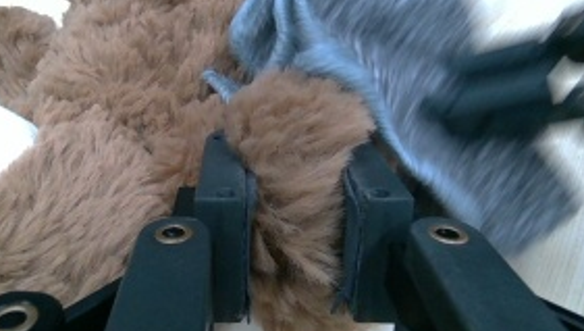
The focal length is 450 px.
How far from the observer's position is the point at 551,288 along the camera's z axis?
9.52 inches

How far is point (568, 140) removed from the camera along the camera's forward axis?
0.295 meters

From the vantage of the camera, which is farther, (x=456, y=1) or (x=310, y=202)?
(x=456, y=1)

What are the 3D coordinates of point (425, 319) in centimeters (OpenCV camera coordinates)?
(1.9, 2.2, 7.0)

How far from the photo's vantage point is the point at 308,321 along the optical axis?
0.094 m

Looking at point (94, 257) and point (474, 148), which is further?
point (474, 148)

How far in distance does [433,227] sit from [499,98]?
8.4 centimetres

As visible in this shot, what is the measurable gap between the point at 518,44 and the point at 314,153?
0.316 ft

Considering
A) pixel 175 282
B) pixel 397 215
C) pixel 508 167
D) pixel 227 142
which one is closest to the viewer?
pixel 175 282

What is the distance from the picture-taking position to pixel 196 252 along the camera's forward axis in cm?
6.7

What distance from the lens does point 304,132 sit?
9.8cm

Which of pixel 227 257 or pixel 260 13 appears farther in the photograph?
pixel 260 13

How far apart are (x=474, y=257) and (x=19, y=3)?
333 mm

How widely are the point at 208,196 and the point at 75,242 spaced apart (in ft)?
0.196

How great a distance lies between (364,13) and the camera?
146mm

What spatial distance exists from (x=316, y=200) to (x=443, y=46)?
0.308 ft

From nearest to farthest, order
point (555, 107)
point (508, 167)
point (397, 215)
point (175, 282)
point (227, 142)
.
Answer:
point (175, 282) → point (397, 215) → point (227, 142) → point (555, 107) → point (508, 167)

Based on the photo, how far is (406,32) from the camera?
6.05 inches

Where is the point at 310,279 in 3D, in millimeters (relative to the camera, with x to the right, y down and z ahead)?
(3, 23, 93)

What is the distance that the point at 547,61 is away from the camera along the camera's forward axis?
5.97 inches

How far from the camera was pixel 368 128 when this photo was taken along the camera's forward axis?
101 millimetres

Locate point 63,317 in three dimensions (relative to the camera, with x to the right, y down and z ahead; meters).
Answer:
(-0.031, 0.020, 0.058)

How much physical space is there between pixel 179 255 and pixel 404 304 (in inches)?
1.45
